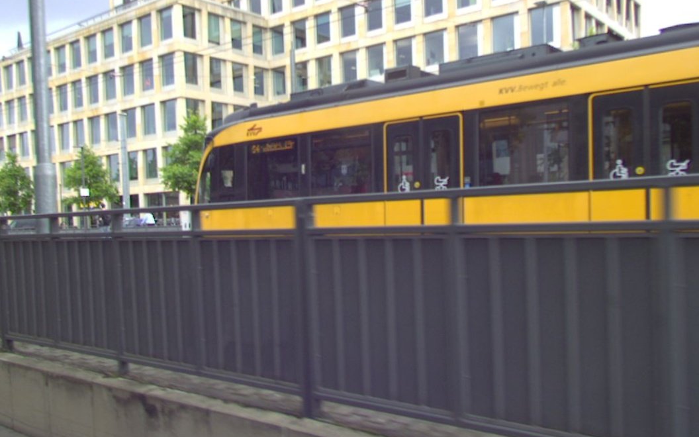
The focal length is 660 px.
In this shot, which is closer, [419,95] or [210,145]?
[419,95]

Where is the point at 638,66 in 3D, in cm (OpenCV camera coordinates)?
(397, -204, 952)

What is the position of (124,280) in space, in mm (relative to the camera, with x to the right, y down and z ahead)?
(-1253, 336, 3588)

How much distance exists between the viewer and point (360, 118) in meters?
12.2

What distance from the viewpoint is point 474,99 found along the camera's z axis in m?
10.9

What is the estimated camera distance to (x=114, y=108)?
58192 millimetres

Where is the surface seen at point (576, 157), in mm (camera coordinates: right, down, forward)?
(3303, -864, 9972)

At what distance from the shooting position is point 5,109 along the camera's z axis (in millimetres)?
70855

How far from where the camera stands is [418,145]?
37.3ft

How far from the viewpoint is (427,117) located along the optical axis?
11.4 meters

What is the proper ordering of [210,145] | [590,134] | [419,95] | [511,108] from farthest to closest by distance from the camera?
[210,145], [419,95], [511,108], [590,134]

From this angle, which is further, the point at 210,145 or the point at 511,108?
the point at 210,145

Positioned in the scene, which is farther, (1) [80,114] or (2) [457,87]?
(1) [80,114]

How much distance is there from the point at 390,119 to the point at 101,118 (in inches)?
2115

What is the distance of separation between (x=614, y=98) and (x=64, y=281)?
8.19 m

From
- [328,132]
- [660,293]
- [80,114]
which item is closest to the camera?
[660,293]

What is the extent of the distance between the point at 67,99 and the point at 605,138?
62389 mm

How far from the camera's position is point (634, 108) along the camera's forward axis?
31.2 feet

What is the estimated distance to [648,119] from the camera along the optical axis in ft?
37.9

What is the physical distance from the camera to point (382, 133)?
11938 millimetres

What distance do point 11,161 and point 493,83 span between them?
57340 mm

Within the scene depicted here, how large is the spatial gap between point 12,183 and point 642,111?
5878cm

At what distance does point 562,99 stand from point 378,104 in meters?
3.24
